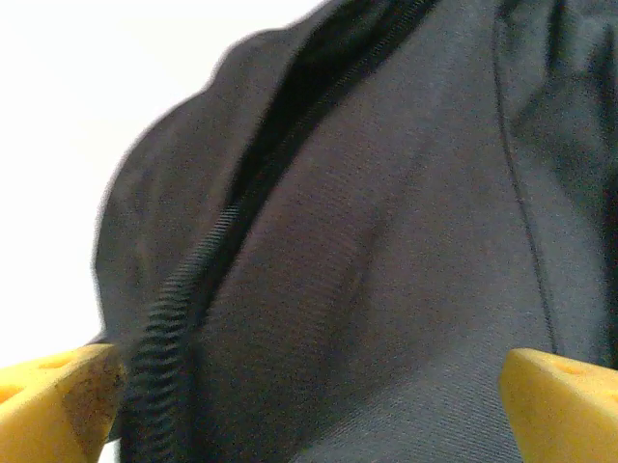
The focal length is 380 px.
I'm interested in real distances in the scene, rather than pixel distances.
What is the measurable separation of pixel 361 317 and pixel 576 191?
12.1 centimetres

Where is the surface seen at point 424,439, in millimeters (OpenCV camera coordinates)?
(39, 69, 125)

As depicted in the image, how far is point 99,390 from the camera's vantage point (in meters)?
0.085

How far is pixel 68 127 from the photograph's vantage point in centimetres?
18.0

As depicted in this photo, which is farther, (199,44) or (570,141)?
(199,44)

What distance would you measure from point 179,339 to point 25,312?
0.439ft

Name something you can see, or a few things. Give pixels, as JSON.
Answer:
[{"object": "zipper lip", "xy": [193, 289]}]

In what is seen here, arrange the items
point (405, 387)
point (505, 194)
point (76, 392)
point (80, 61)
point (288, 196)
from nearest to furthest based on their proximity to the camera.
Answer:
point (76, 392) → point (288, 196) → point (405, 387) → point (505, 194) → point (80, 61)

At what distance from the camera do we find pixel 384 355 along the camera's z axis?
0.397 feet

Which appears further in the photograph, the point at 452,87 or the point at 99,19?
the point at 99,19

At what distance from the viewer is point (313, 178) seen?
0.340 feet

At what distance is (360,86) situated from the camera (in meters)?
0.118

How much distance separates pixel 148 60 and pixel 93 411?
0.590 feet

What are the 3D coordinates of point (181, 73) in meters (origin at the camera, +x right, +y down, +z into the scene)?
(-0.069, -0.087, 0.207)

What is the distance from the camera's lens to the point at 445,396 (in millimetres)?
129

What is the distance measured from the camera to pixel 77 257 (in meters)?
0.178

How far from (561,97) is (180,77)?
18.5 centimetres

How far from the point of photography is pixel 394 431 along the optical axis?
0.121 meters
